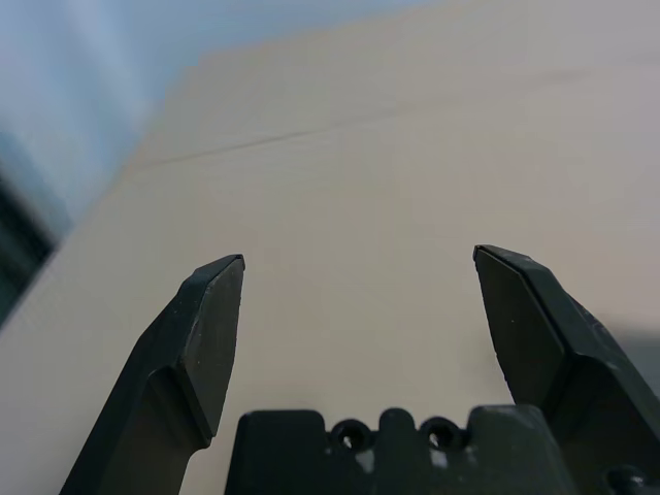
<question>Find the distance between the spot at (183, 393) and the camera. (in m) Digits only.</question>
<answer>0.080</answer>
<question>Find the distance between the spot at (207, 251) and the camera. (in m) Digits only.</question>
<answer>0.351</answer>
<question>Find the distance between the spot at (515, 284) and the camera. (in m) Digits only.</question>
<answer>0.099</answer>
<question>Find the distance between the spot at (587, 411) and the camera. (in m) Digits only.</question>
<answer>0.074</answer>
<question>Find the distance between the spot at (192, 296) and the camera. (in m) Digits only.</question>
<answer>0.094</answer>
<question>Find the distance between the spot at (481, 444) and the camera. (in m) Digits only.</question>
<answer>0.056</answer>
